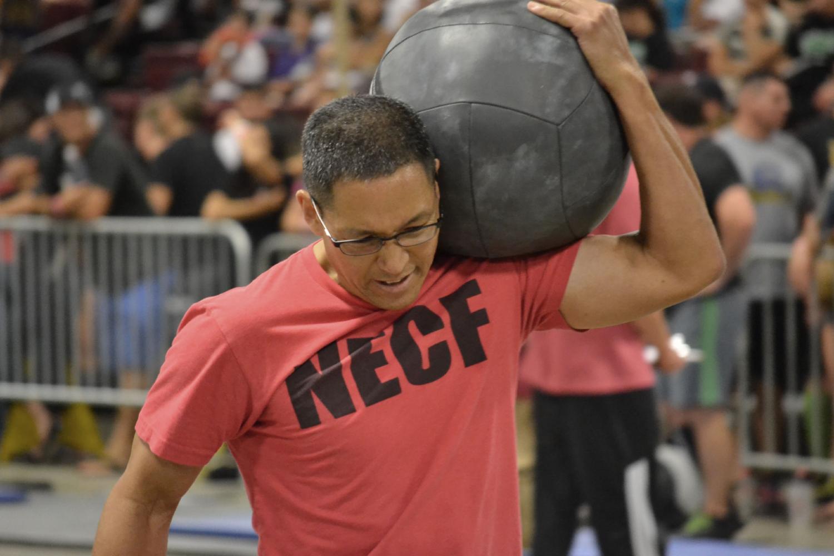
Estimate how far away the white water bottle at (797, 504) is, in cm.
1078.3
